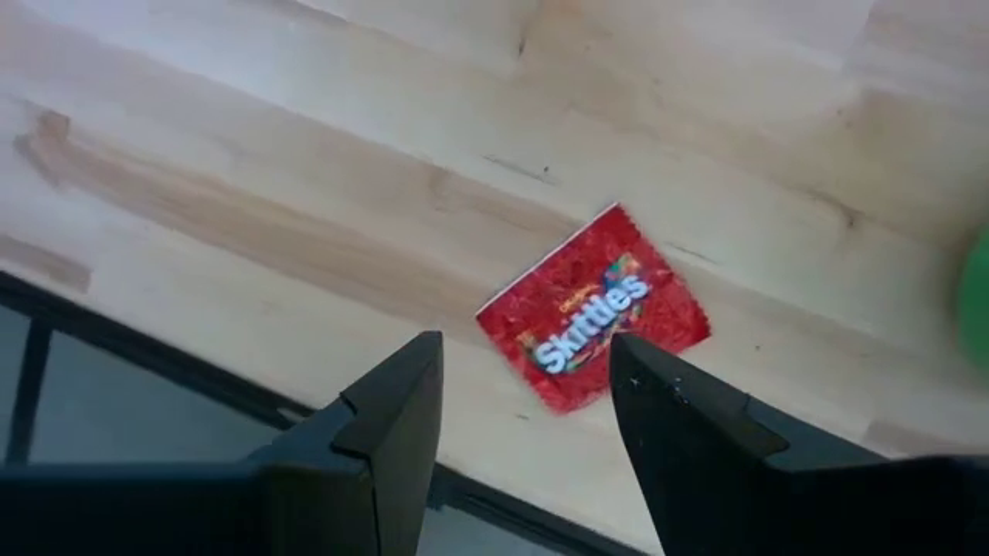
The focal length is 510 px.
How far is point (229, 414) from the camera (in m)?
0.272
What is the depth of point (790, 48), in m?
0.196
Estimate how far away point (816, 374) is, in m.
0.218
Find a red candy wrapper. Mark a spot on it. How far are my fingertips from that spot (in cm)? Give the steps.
Where the fingertips would meet: at (541, 362), depth ≈ 10.9 cm
Red candy wrapper: at (603, 288), depth ≈ 22.4 cm
Forward = object depth - fingertip depth = 22.4 - 10.9 = 11.5 cm
Right of the fingertips ≈ 3.9 cm
Down from the fingertips ≈ -1.3 cm
Straight-line distance = √(forward² + right² + down²) = √(11.5² + 3.9² + (-1.3)²) = 12.2 cm
